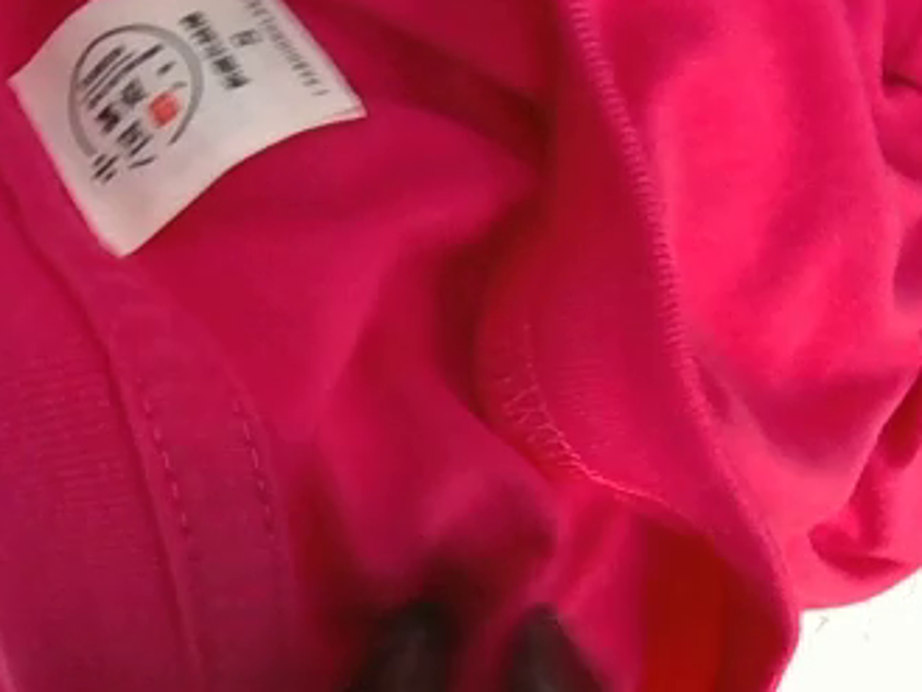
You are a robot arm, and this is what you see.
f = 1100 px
**Tell me if the white label @ x=183, y=71 is on the left or right side of the fingertips as seen in the image.**
Left

**Tell me: right or left, which direction moves the gripper away from the red cloth @ x=808, y=180?**
Left

